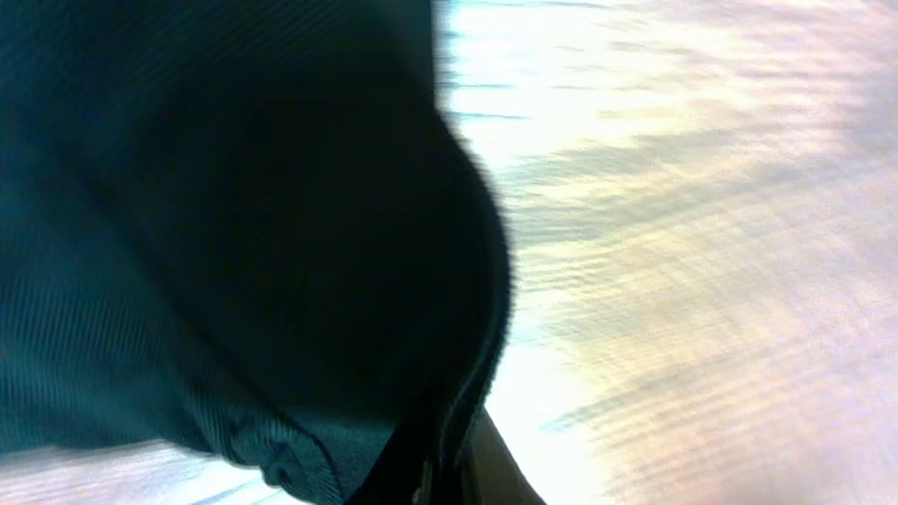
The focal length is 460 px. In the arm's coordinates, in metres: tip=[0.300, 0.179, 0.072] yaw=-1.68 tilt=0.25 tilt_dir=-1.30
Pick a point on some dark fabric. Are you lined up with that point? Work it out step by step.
Dark fabric: pixel (254, 261)
Where the gripper would land: (397, 282)
Error right in the picture ≈ -0.047 m
Error up in the picture ≈ 0.010 m
Picture right, in the arm's axes = (cos(yaw), sin(yaw)) = (cos(-1.68), sin(-1.68)) = (-0.109, -0.994)
Picture up, in the arm's axes = (-sin(yaw), cos(yaw)) = (0.994, -0.109)
Move = error right · picture right + error up · picture up = -0.047 · (-0.109, -0.994) + 0.010 · (0.994, -0.109) = (0.015, 0.046) m
New position = tip + move = (0.300, 0.179) + (0.015, 0.046) = (0.315, 0.225) m
Distance to move = √(0.015² + 0.046²) = 0.048 m
Lined up (within 0.02 m)? 0.048 ≥ 0.02, so no
